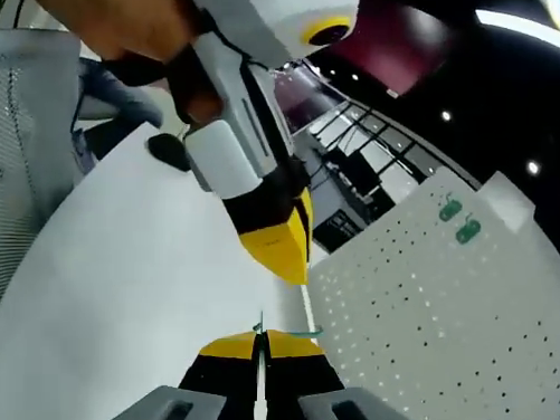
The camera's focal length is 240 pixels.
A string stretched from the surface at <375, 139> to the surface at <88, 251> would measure 5093 mm.
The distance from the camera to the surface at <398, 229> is 374 mm.
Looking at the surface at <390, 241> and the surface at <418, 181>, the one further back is the surface at <418, 181>.
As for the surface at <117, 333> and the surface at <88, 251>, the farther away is the surface at <88, 251>.
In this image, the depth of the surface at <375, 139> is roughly 4512 mm.
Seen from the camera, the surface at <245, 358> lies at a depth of 77 mm.
